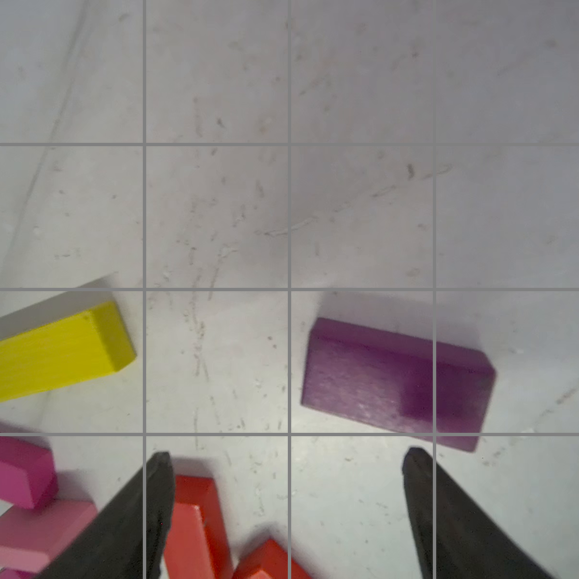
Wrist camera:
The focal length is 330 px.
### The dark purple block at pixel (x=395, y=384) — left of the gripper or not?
No

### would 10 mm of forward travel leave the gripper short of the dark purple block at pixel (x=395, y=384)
Yes

